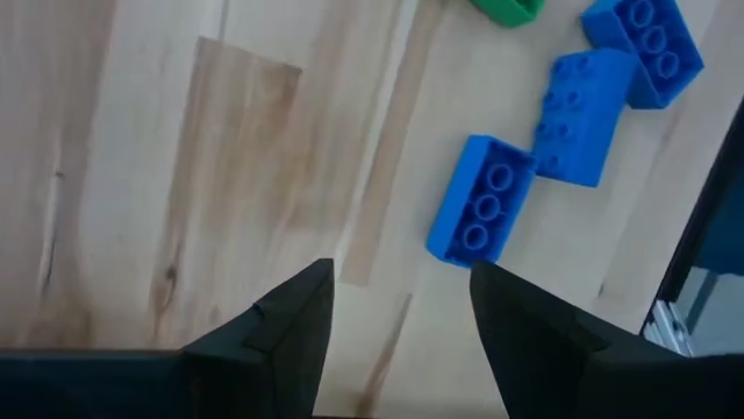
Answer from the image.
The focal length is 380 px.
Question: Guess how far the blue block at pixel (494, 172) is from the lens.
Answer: 19.2 centimeters.

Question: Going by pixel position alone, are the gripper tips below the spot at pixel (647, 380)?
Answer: No.

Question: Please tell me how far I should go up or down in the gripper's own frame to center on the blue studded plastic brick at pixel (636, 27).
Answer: 7.9 centimeters up.

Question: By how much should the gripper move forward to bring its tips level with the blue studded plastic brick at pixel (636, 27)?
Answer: 11.0 centimeters.

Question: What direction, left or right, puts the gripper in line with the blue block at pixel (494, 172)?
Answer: Right.

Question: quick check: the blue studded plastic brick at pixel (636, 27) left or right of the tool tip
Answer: Right.

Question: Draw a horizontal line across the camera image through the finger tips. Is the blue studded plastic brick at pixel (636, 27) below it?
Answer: No.

